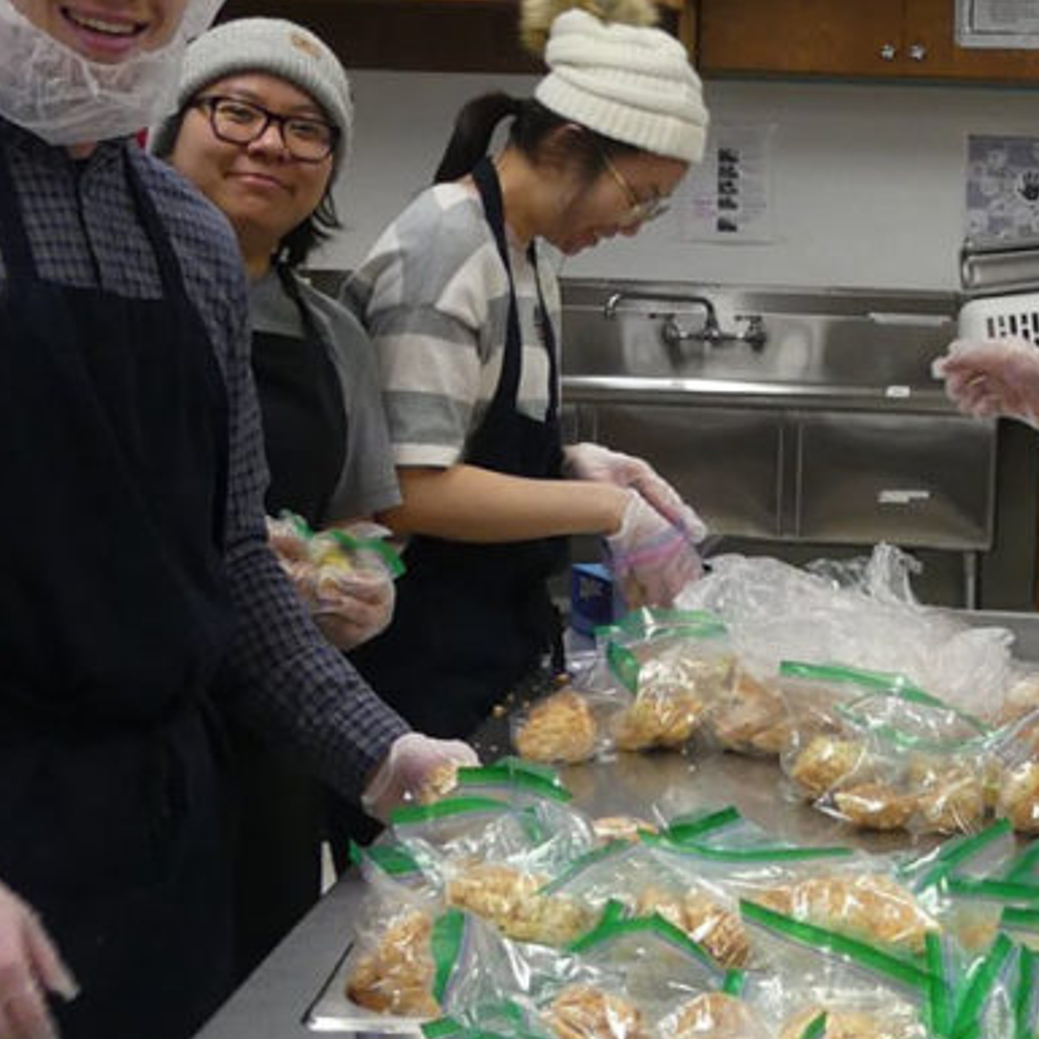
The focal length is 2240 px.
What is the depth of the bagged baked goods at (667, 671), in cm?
216.8
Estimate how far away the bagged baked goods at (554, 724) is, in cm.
208.0
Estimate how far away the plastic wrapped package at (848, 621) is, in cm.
238.5
